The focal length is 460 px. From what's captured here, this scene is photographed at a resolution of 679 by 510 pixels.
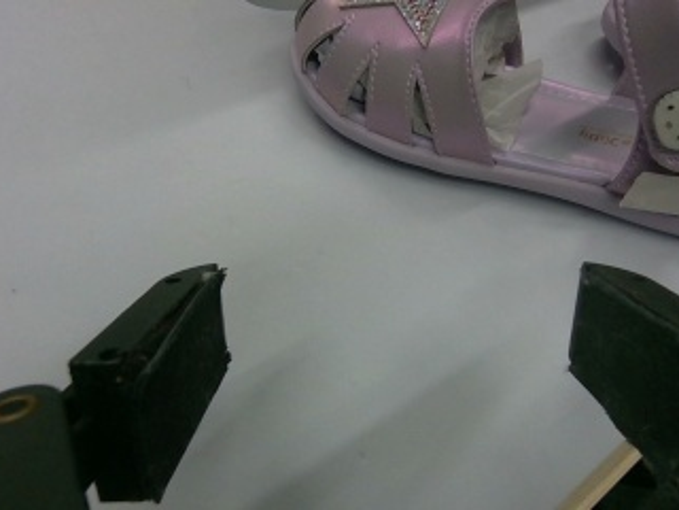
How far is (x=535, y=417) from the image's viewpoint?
0.380 ft

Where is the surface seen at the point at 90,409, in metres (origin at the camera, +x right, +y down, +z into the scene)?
(-0.033, 0.020, 0.062)

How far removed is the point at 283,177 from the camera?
0.157 m

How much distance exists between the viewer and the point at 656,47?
121 millimetres

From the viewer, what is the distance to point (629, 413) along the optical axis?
7.4 cm

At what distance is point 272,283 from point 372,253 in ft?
0.103

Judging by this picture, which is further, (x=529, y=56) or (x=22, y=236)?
(x=529, y=56)

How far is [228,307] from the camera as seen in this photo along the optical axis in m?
0.129

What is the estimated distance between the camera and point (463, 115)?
14.7 centimetres

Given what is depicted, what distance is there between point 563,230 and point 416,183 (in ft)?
0.169

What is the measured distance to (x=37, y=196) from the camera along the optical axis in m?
0.146

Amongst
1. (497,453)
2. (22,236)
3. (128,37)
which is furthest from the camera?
(128,37)

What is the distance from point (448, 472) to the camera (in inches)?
4.24

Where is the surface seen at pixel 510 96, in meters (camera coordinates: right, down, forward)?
(0.065, -0.060, 0.170)

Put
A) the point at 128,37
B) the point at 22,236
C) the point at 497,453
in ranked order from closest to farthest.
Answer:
the point at 497,453 < the point at 22,236 < the point at 128,37

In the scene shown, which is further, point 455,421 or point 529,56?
point 529,56

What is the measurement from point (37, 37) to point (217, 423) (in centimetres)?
18.0

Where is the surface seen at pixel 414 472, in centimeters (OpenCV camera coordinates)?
(1.8, 5.1, 10.7)

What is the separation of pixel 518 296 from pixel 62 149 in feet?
0.513

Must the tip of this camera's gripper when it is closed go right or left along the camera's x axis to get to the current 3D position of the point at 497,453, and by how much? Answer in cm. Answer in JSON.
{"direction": "right", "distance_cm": 2.3}

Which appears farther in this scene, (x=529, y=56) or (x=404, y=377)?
(x=529, y=56)

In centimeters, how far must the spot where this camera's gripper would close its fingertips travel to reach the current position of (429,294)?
2.5

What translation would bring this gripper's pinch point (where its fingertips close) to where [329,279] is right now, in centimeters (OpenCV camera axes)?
(-1.9, 0.1, 2.4)

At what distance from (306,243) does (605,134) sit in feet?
0.404

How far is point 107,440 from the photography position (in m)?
0.063

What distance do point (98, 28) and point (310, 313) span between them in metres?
0.164

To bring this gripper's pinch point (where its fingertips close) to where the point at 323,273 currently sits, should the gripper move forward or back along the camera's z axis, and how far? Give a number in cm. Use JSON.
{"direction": "forward", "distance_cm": 2.5}
